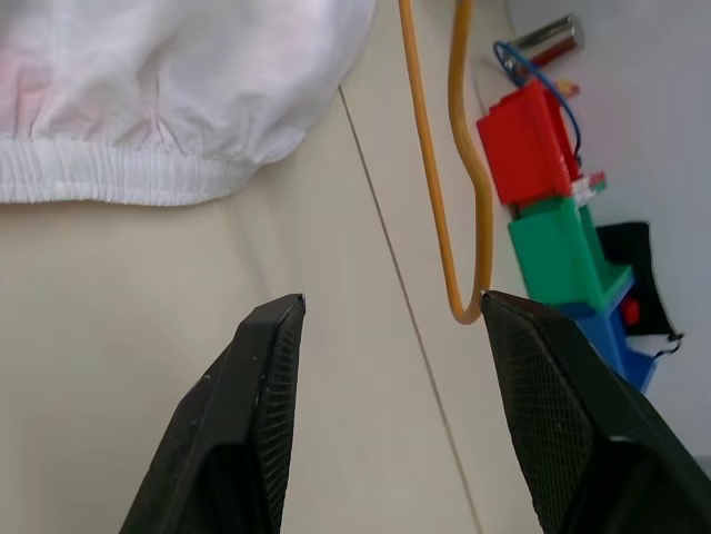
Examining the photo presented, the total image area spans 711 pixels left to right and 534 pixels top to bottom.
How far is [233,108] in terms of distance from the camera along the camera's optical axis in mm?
215

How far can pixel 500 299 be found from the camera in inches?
3.56

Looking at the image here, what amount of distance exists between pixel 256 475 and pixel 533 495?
0.048 m

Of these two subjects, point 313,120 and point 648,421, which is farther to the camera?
point 313,120

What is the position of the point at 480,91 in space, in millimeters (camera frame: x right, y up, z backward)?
(164, 220, -549)

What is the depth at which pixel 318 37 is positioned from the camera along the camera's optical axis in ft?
0.869

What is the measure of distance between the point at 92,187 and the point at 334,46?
0.187m

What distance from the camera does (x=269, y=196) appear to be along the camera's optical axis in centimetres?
27.3

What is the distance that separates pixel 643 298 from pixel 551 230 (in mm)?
257

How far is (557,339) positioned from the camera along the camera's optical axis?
2.74 inches

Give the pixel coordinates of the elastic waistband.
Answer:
[111,177]

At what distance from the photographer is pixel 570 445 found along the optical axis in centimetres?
6.1

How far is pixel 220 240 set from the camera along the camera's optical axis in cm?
24.1

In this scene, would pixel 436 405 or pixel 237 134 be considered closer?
pixel 237 134

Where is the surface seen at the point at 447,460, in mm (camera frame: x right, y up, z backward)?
(81, -161, -363)

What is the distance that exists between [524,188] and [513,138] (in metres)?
0.058

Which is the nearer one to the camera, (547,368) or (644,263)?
(547,368)

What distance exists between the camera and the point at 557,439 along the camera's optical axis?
6.5 cm
